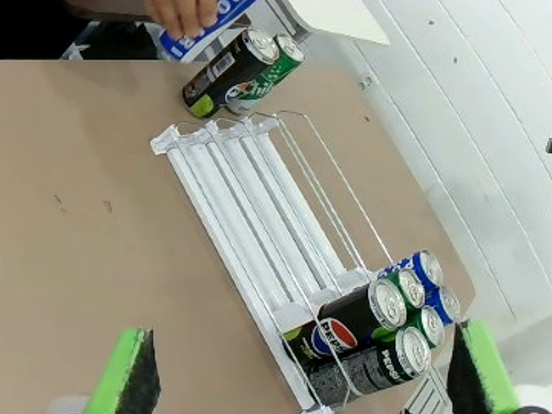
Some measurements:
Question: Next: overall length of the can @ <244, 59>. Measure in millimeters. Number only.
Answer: 139

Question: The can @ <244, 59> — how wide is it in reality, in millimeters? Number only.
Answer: 49

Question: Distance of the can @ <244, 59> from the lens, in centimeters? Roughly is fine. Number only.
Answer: 67

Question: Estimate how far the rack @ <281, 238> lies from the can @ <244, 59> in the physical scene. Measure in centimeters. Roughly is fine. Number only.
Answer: 23

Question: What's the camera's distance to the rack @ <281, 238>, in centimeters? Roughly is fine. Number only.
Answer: 71

